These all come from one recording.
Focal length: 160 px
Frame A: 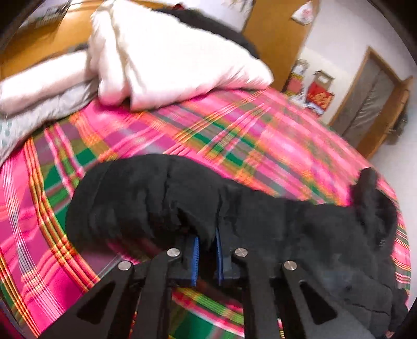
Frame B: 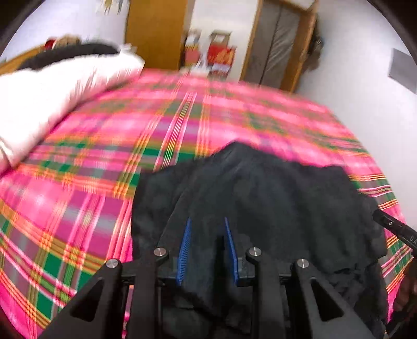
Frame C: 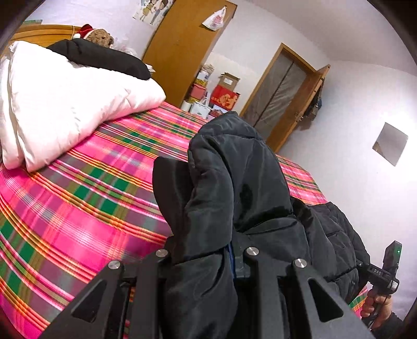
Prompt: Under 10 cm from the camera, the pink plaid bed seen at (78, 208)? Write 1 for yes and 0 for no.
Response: 0

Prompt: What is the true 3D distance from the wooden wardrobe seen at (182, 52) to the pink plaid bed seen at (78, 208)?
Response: 219.4 cm

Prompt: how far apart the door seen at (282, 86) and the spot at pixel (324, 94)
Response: 87.8 cm

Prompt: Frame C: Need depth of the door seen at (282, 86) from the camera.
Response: 244.4 cm

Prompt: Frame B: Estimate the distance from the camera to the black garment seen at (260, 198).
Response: 14.2 cm

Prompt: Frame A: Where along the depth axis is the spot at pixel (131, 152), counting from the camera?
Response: 22.8 cm

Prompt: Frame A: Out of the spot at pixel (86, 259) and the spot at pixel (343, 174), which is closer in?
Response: the spot at pixel (86, 259)

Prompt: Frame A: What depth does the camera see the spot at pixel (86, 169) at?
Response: 18.2 cm

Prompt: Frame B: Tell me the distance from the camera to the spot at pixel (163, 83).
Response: 68.7 cm

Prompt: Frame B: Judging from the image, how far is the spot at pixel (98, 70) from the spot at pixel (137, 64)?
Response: 32.0 cm

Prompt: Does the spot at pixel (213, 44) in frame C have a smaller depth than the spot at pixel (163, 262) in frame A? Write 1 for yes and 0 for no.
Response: 0

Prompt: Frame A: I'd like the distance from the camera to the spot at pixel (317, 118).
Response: 83.7 cm

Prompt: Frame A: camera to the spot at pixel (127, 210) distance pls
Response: 10.4 cm

